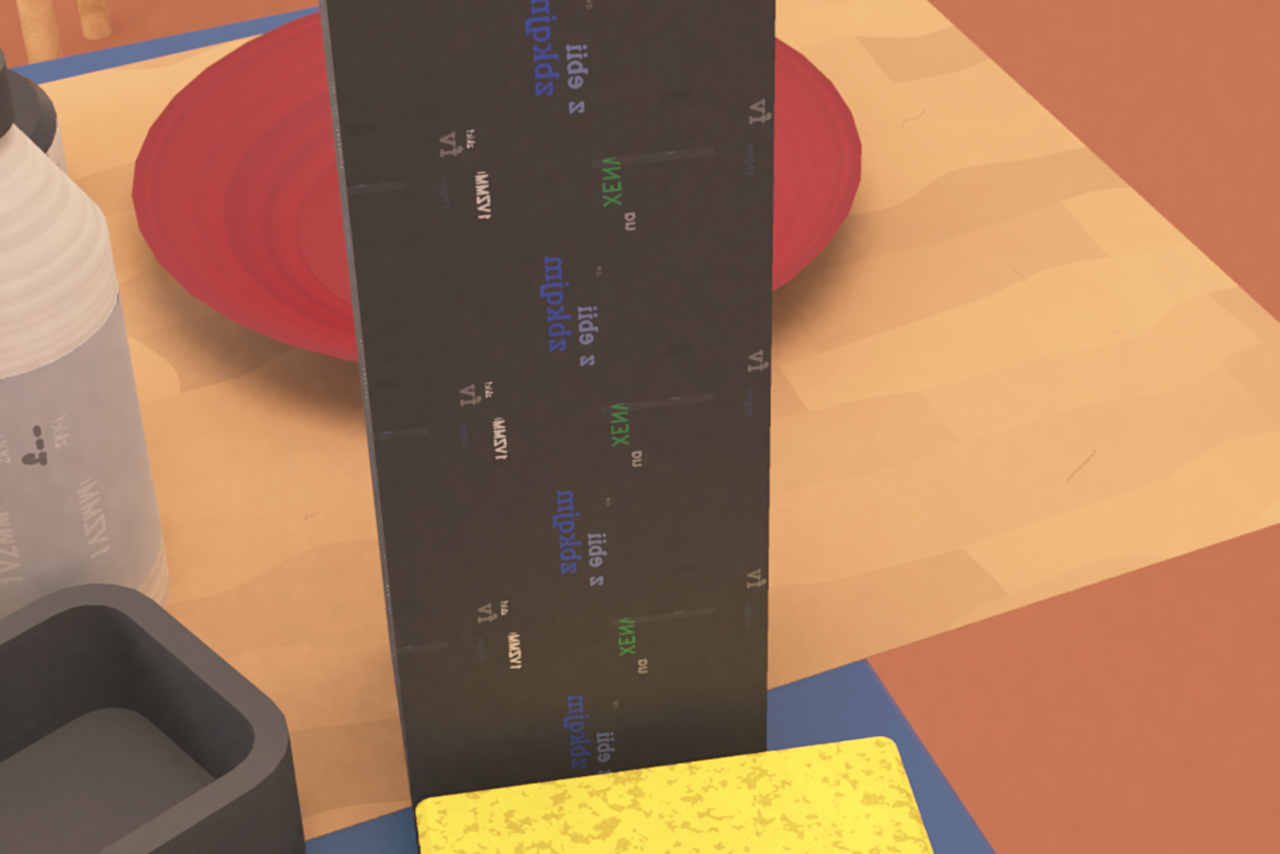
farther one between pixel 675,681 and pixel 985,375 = pixel 985,375
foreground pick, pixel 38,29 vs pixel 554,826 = pixel 554,826
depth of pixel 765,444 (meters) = 0.494
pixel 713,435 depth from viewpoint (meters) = 0.490
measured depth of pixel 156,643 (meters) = 0.554
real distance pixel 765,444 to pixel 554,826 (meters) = 0.087
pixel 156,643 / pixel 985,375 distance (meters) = 0.236
